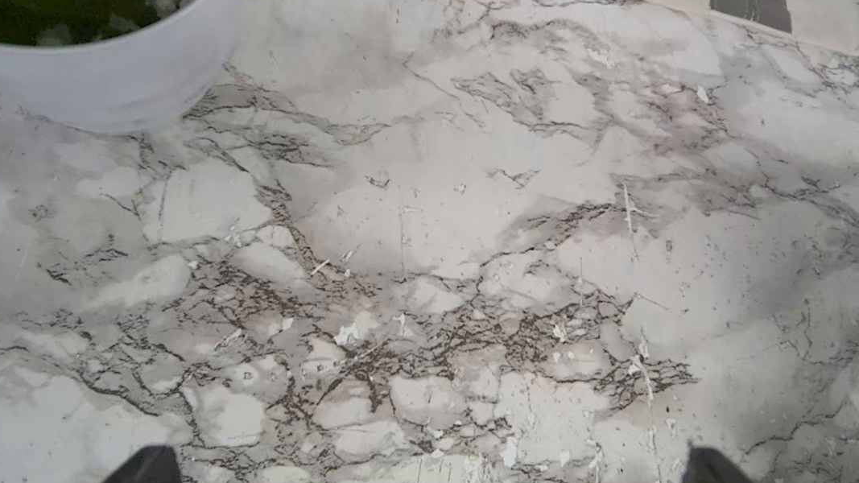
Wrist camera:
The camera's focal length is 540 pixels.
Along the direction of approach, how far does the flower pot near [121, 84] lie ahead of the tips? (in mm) The flower pot is 123 mm ahead.
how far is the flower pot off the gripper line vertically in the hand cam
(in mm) Move 24 mm up.
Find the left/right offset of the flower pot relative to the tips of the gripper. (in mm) Estimate: 107 mm left.
